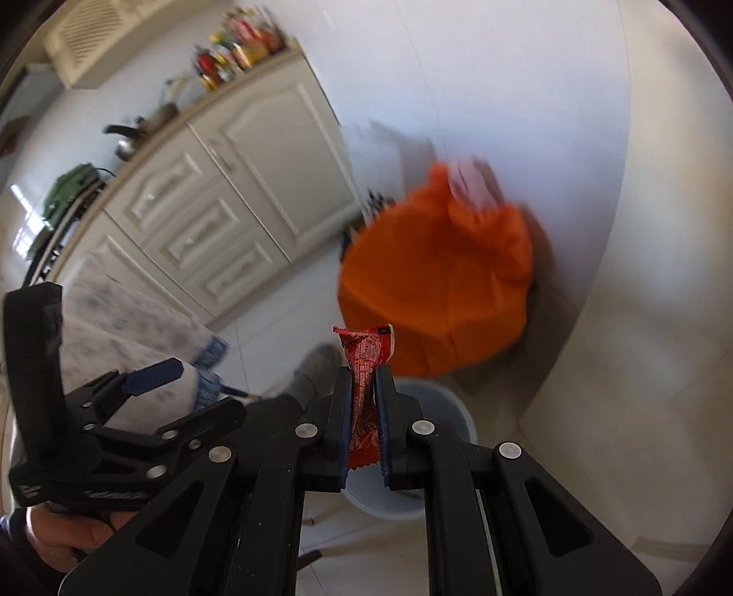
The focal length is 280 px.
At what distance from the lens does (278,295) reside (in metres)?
1.14

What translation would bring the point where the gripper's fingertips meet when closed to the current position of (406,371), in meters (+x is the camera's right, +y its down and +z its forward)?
(0.080, 0.086, 0.352)

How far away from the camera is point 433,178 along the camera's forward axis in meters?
0.43

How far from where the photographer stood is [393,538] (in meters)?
0.50

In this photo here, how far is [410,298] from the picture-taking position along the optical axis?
46.5cm

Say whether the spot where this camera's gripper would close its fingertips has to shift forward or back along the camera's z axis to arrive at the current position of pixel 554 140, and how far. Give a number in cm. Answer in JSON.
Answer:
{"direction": "forward", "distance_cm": 10.1}

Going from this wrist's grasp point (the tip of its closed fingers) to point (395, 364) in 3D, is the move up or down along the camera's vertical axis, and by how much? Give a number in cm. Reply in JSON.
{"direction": "down", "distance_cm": 7.5}

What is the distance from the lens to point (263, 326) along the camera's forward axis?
1071mm

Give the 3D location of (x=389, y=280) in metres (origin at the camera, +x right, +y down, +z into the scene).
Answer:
(0.051, -0.035, 0.476)

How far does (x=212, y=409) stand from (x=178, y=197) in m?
0.89

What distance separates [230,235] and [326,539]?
100.2 cm

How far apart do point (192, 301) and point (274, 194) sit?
534 millimetres

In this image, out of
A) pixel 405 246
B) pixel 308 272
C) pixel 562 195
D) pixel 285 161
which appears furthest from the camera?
pixel 308 272

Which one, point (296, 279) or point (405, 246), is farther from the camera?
point (296, 279)

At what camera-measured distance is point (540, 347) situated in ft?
1.80

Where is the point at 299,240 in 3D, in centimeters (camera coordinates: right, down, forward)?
(-23.1, -23.1, 105.7)

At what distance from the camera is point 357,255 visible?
49.8 cm

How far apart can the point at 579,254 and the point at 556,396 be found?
20.2cm

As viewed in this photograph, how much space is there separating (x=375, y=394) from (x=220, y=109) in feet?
2.96

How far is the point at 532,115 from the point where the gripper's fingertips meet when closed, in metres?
0.34

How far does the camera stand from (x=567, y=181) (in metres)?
0.25

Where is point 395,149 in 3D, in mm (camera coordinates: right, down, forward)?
(66, -280, 467)

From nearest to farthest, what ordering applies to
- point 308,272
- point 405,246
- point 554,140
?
point 554,140
point 405,246
point 308,272

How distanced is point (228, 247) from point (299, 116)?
20.41 inches

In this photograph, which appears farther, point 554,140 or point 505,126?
point 505,126

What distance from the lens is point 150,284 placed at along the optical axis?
2.799ft

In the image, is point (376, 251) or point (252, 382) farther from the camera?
point (252, 382)
